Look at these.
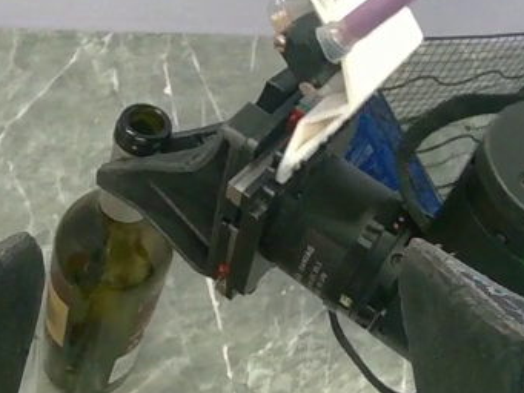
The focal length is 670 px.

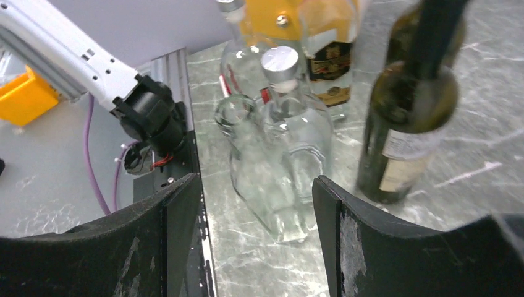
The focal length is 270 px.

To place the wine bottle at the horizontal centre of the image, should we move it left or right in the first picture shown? right
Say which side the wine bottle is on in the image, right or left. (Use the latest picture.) right
